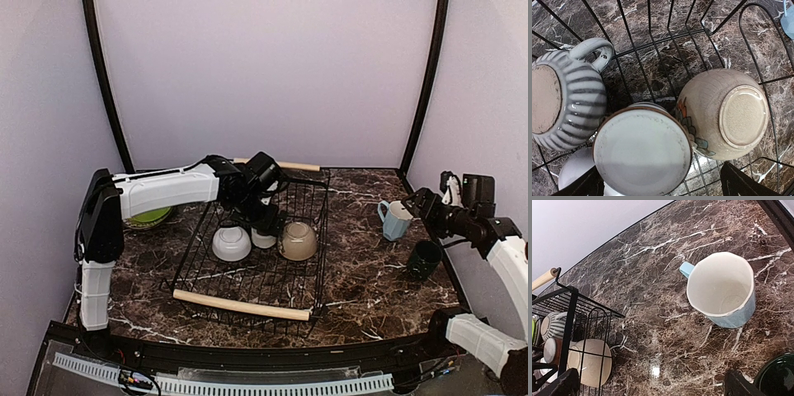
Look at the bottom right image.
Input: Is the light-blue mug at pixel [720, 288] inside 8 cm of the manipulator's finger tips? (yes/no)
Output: no
